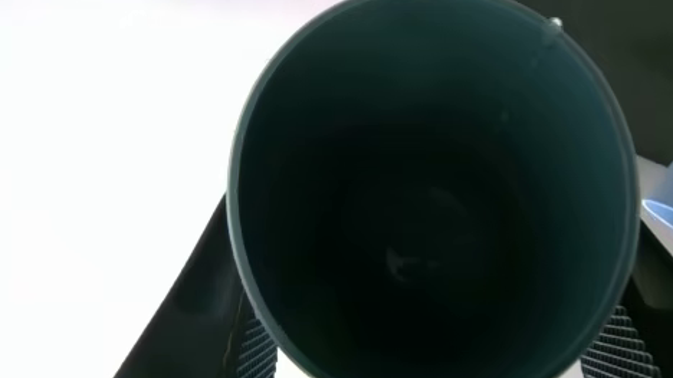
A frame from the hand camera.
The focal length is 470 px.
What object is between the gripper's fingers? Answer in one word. Cup
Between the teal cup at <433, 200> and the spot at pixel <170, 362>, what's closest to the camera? The spot at pixel <170, 362>.
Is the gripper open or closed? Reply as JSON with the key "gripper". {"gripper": "open"}
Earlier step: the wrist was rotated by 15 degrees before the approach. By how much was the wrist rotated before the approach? 15 degrees
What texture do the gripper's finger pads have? The finger pads are covered in parallel ridges.
